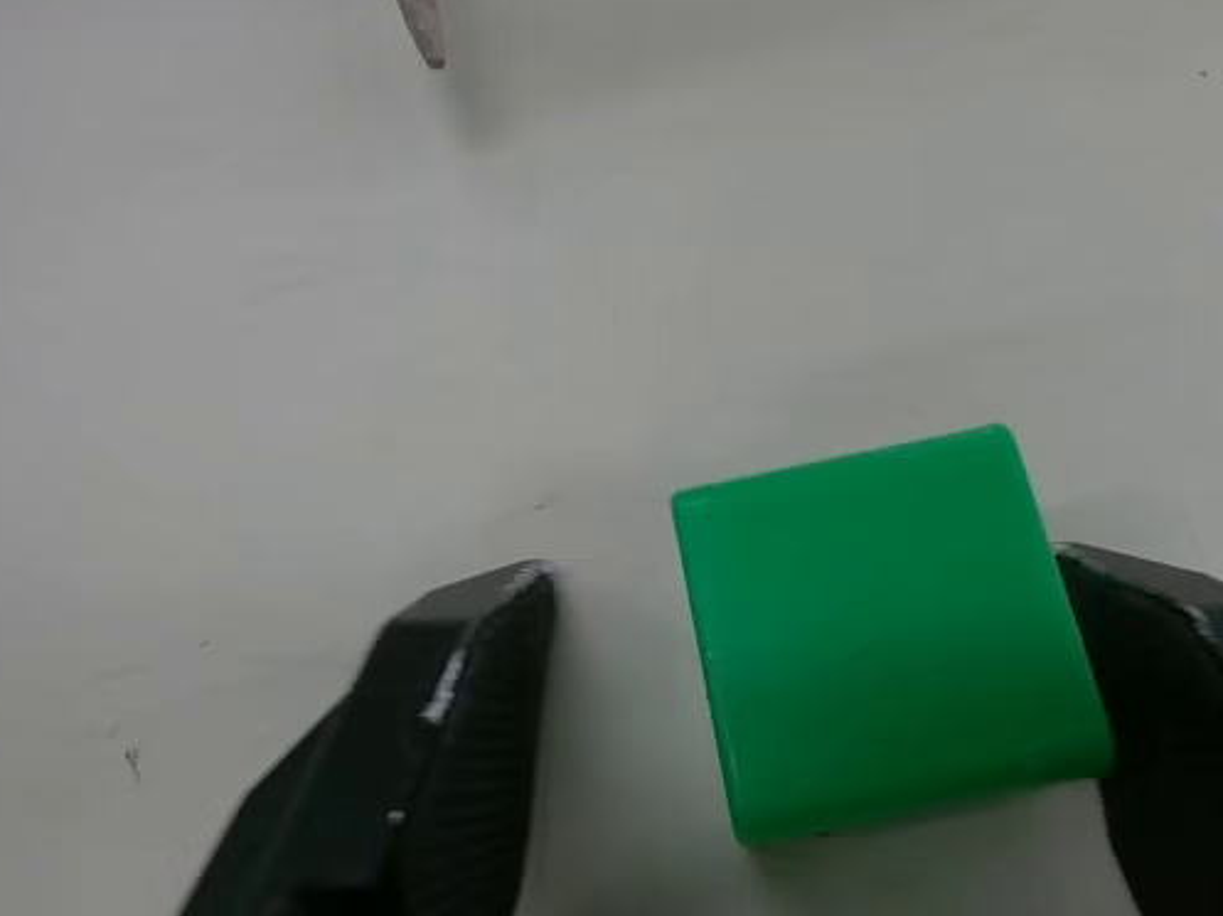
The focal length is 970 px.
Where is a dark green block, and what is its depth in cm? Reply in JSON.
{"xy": [894, 658], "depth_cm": 7.8}
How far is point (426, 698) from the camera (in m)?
0.073
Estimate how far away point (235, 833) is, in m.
0.067
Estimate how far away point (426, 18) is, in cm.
12.5
